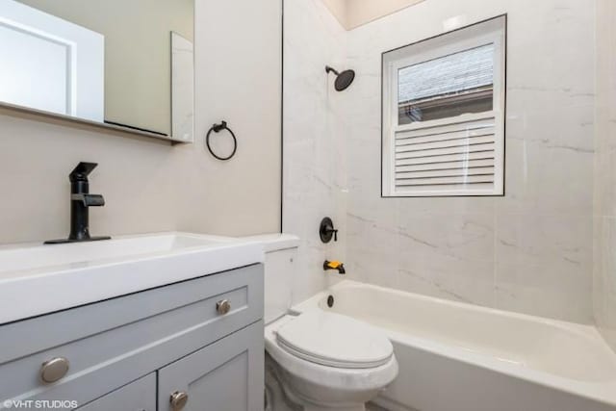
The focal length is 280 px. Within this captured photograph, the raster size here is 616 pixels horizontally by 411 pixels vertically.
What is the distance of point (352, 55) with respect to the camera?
2205mm

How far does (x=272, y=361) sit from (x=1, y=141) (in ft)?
3.85

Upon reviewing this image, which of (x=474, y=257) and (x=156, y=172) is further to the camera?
(x=474, y=257)

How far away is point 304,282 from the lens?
1.77 meters

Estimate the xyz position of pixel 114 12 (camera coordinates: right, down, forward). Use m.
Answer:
(-0.65, -0.65, 0.93)

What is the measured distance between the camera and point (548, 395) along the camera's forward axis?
999mm

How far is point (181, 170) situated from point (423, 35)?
1.83 metres

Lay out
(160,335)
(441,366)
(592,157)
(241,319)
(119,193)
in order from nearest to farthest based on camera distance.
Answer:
(160,335)
(241,319)
(119,193)
(441,366)
(592,157)

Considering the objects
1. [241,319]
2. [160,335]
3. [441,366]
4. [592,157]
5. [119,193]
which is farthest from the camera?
[592,157]

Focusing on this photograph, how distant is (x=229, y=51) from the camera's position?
1341 mm

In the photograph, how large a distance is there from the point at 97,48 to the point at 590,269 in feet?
7.85

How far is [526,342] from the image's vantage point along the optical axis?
1.55 meters

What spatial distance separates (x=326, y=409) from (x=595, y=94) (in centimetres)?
201

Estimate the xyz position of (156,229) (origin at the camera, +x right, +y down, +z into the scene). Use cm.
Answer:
(-58, 9, 106)

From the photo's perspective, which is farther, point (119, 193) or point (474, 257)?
point (474, 257)

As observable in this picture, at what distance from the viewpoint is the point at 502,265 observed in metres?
1.66

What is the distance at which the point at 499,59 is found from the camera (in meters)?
1.72

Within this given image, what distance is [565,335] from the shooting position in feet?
4.70

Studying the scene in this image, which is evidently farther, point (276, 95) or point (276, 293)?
point (276, 95)

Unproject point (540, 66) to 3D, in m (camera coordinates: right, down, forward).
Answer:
(1.31, -0.78, 1.56)

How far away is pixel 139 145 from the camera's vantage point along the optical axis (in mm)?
1016

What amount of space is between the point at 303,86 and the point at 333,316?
55.7 inches

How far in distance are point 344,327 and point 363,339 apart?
12 cm
